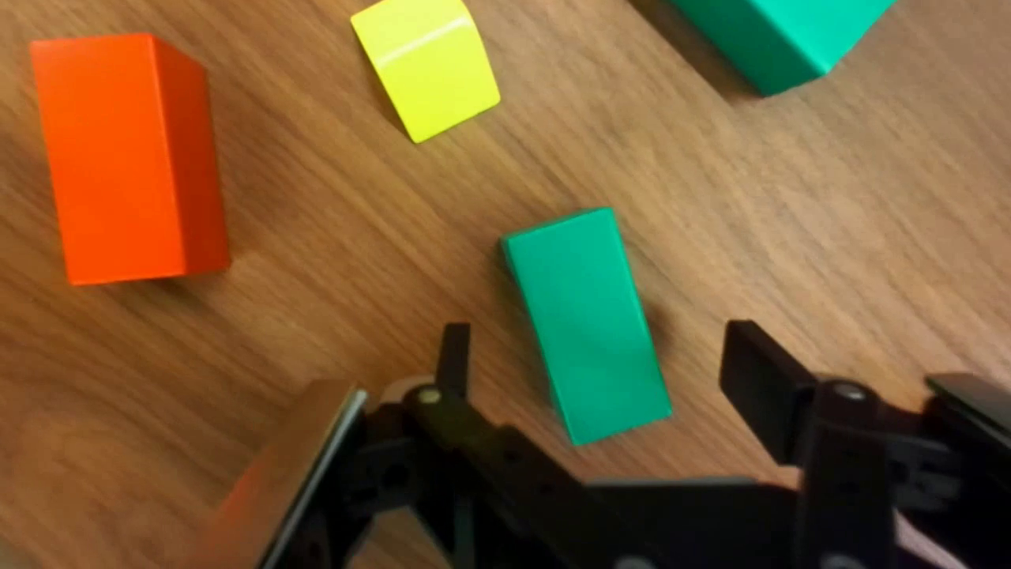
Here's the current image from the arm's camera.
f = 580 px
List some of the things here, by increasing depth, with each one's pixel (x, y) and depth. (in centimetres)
1. orange block: [127, 129], 15.0 cm
2. green block: [573, 274], 16.3 cm
3. yellow block: [430, 57], 16.8 cm

